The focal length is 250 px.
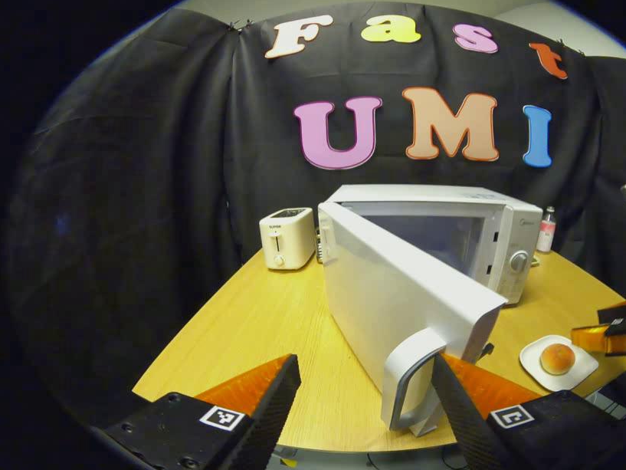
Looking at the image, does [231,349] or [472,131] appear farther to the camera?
[472,131]

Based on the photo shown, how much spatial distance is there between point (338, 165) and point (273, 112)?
1.185 ft

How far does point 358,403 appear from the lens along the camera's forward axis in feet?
0.774

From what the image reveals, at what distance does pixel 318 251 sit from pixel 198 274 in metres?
0.435

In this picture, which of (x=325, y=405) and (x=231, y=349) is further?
(x=231, y=349)

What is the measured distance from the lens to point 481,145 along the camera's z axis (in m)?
0.659

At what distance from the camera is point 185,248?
29.30 inches

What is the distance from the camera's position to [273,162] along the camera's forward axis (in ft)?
2.886

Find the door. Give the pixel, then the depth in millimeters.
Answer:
[397,304], 179 millimeters

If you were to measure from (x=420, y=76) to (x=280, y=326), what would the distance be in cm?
97.8

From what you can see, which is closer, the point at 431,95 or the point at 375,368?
the point at 375,368

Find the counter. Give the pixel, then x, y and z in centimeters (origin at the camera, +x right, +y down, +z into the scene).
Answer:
(258, 334), at (-10.5, 19.7, 40.0)

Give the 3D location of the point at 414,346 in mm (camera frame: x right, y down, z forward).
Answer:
(63, 82, 132)

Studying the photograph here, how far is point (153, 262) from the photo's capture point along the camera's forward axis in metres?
0.610

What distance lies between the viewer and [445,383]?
96 mm

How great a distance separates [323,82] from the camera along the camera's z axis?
29.75 inches

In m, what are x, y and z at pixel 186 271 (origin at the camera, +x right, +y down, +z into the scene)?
(-0.429, 0.126, 0.736)

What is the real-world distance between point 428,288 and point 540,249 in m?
0.876

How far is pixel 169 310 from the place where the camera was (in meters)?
0.646

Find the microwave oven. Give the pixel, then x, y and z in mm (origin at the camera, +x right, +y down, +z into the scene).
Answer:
(488, 235), at (316, -6, 363)
